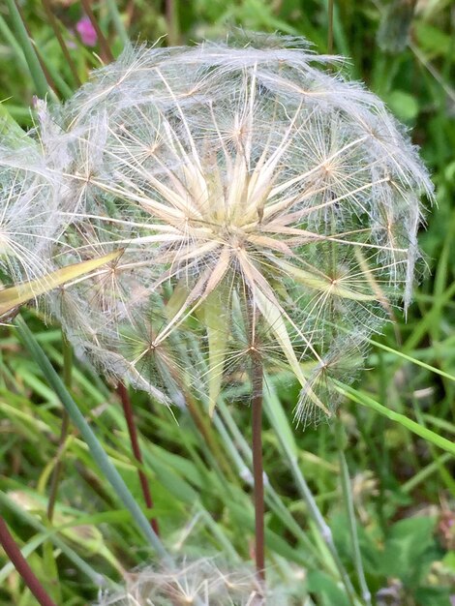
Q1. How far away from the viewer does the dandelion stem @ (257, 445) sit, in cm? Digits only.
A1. 33.1

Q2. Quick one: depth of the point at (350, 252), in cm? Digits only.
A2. 33.6

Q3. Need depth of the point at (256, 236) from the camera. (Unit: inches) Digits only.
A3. 12.6

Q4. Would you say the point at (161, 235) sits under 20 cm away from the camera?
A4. no

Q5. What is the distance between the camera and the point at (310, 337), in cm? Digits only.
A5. 32.7

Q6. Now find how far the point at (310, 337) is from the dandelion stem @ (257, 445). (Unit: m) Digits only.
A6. 0.030

